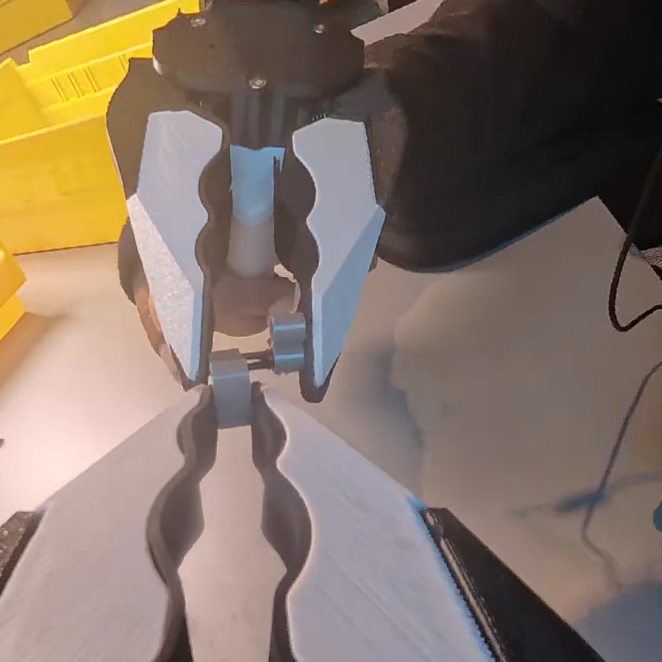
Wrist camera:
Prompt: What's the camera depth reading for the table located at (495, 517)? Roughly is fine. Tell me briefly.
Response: The table located at (495, 517) sits about 0.24 m away.

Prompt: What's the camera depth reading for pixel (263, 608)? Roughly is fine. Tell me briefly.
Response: Pixel (263, 608) sits about 0.23 m away.

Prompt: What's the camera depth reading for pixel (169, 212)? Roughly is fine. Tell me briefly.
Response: Pixel (169, 212) sits about 0.18 m away.

